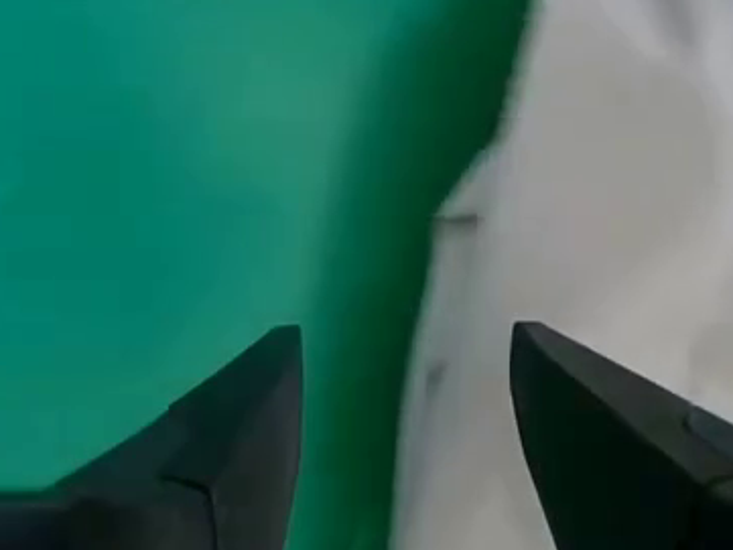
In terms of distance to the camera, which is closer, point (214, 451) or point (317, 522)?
point (214, 451)

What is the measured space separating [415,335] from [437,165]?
0.197ft

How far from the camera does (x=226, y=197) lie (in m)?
0.205

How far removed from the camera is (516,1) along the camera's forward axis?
22.9cm

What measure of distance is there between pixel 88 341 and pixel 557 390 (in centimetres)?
15.4

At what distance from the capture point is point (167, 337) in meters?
0.206

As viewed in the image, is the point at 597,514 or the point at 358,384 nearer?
the point at 597,514

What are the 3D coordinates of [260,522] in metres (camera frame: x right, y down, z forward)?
(-0.012, 0.028, 0.075)

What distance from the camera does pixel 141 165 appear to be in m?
0.195

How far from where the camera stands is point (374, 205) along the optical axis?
222 millimetres

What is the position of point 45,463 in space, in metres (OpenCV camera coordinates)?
(-0.098, 0.058, 0.199)

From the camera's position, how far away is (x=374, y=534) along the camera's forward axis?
0.796 ft

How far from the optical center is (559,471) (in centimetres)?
9.1

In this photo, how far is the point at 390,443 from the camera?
239mm

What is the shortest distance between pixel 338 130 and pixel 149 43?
63 mm

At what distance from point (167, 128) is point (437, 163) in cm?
9.0

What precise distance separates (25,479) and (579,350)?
0.177m

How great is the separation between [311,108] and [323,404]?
9.9 cm

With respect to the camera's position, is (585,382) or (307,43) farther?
(307,43)

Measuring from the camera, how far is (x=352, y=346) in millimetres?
227

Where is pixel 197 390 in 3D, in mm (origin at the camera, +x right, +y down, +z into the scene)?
(-20, 14, 79)
